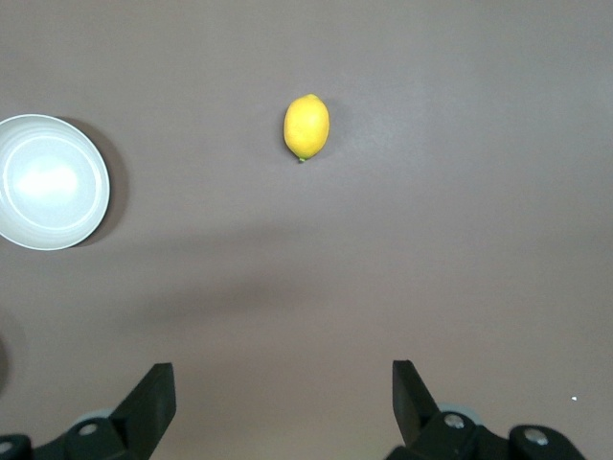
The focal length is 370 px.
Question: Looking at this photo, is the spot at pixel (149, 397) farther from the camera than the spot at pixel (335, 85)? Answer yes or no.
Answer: No.

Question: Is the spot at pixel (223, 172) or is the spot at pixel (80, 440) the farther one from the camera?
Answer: The spot at pixel (223, 172).

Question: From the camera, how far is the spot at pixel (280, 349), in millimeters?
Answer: About 606 millimeters.

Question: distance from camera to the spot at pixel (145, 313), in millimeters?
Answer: About 592 millimeters.

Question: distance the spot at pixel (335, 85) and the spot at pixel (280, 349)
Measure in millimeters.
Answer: About 423 millimeters.

